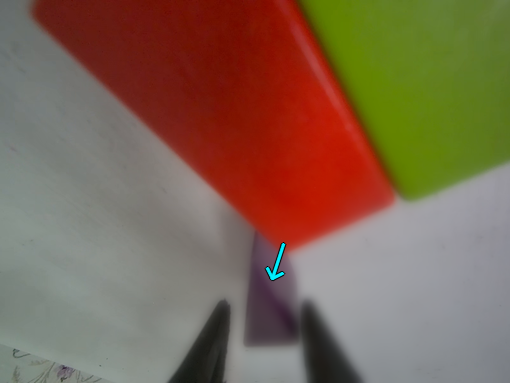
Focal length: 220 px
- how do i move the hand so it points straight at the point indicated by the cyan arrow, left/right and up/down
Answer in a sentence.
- You'd go 0.00 m to the right and 0.02 m up.
